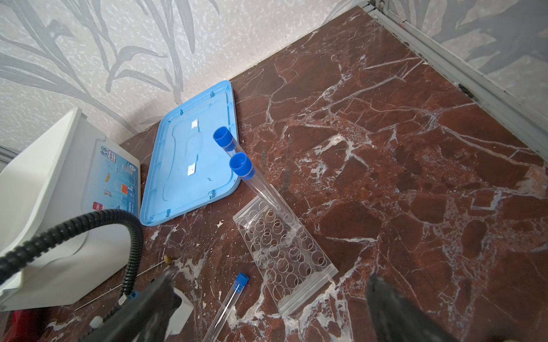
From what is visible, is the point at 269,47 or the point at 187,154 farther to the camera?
the point at 269,47

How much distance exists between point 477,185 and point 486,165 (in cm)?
2.6

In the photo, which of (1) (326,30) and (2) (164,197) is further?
(1) (326,30)

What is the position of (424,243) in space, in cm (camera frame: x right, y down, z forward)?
(17.3, 7.3, 21.1)

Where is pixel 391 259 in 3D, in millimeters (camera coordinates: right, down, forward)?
(141, 92, 217)

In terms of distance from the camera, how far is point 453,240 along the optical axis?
0.203 m

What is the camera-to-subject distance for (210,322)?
26.6 cm

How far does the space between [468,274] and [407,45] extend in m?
0.349

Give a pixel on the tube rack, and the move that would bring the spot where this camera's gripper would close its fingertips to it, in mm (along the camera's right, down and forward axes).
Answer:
(281, 246), offset (22, 47, 178)

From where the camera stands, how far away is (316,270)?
23.7 cm

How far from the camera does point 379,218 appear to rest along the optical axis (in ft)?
0.786

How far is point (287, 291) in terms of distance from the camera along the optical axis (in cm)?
24.3

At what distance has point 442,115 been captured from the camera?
0.870ft

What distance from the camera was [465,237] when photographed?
0.200 meters

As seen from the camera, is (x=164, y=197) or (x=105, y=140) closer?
(x=164, y=197)

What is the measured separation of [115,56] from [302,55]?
48.2 cm

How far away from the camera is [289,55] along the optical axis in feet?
1.587

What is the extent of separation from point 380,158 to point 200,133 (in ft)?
1.278
